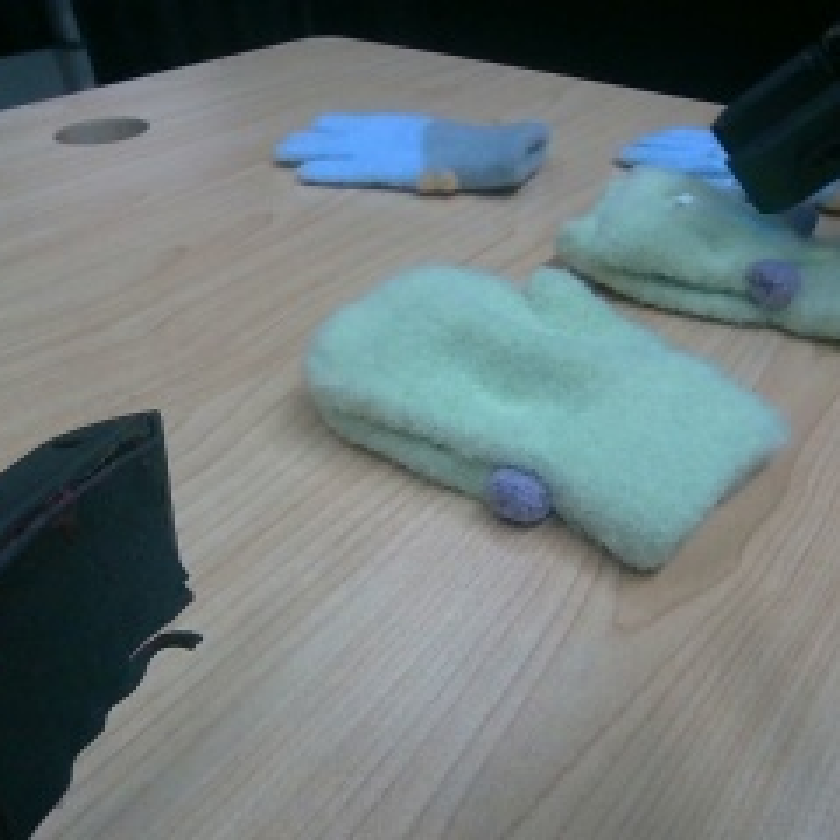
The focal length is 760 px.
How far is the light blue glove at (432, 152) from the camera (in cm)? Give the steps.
Actual size ≈ 12.8 cm
Edges: (278, 152), (544, 152)
Apparent size = 544 - 278 = 266 px
Distance = focal length × actual size / apparent size = 760 × 12.8 / 266 = 36.6 cm
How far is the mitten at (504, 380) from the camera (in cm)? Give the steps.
Actual size ≈ 10.7 cm
Edges: (350, 305), (730, 491)
Apparent size = √((730 - 350)² + (491 - 305)²) = 423 px
Distance = focal length × actual size / apparent size = 760 × 10.7 / 423 = 19.2 cm
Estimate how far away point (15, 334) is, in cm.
24.7
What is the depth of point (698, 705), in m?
0.14
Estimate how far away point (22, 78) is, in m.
1.51
